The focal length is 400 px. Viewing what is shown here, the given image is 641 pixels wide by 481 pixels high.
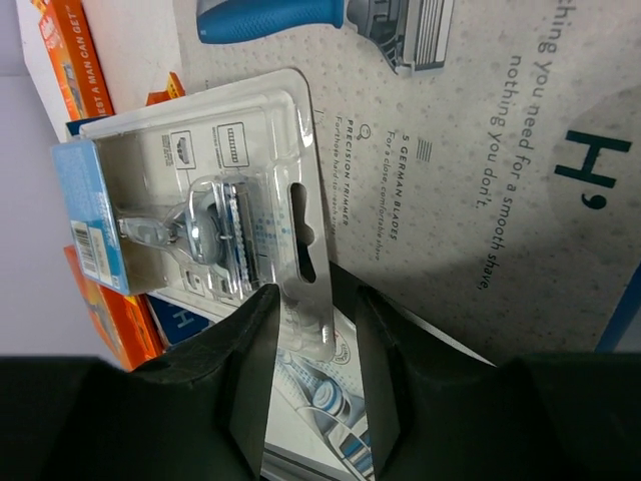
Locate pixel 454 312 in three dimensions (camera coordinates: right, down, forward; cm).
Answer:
(3.6, 1.9, 10.4)

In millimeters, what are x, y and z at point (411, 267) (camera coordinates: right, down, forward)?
(26, 8, 111)

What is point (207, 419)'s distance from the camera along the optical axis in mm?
62

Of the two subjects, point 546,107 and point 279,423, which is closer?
point 546,107

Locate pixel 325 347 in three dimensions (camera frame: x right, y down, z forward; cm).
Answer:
(0.3, 4.2, 15.3)

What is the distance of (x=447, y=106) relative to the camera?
0.09m

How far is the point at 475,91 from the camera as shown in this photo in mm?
81

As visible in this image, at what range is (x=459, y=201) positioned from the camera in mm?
92

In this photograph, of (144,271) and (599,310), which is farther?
(144,271)

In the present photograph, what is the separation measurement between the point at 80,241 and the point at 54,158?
0.158ft

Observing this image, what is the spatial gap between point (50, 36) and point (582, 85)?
51.5 centimetres

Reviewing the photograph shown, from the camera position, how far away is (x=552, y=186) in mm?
75

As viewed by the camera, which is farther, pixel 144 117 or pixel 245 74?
pixel 144 117

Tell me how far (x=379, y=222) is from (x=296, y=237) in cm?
3.7

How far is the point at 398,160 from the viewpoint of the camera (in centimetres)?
10.2

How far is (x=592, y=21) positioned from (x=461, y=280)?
0.06 metres

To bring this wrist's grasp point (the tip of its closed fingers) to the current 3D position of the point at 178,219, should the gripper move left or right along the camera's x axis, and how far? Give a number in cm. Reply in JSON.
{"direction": "left", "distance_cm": 5.6}

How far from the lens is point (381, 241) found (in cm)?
11.6

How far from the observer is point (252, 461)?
0.323 feet

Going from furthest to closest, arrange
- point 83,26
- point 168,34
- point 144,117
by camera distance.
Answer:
point 83,26 > point 168,34 > point 144,117

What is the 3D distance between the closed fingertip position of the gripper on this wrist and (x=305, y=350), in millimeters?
28

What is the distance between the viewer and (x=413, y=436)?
2.33 inches

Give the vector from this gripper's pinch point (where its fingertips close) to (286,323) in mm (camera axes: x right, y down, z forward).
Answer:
(-10, 15, 9)

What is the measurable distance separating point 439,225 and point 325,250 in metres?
0.05

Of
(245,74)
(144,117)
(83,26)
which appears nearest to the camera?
(245,74)

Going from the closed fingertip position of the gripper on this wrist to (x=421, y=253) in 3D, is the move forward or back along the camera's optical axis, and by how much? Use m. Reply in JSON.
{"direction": "back", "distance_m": 0.043}
